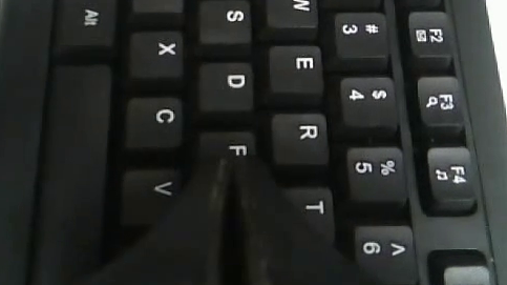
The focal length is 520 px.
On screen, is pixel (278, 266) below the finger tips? yes
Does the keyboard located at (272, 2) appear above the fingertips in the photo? yes
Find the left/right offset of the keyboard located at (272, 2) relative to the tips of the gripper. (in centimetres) right by 1.2
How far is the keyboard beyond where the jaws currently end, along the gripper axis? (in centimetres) 4.1
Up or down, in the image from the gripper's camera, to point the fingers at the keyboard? up
